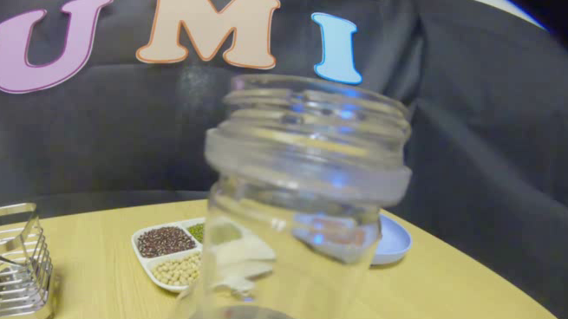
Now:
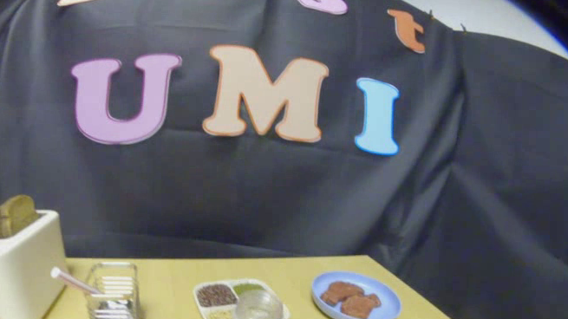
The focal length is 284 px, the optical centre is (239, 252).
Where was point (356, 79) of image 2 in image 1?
[311, 13]
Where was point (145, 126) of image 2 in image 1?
[68, 67]
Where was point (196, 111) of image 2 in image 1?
[128, 43]
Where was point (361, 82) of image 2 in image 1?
[316, 16]
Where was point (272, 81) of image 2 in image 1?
[218, 9]
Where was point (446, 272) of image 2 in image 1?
[426, 212]
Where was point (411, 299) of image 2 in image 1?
[416, 232]
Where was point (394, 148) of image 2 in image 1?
[357, 78]
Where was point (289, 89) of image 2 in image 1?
[237, 18]
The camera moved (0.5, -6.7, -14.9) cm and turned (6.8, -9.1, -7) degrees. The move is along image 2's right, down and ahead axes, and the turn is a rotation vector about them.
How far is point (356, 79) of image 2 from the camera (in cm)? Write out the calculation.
Same point in image 1: (311, 13)
Lens distortion: too large to triangulate
Estimated depth ≈ 68.0 cm
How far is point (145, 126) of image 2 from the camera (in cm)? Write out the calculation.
Same point in image 1: (68, 67)
Lens distortion: too large to triangulate
Estimated depth ≈ 63.7 cm
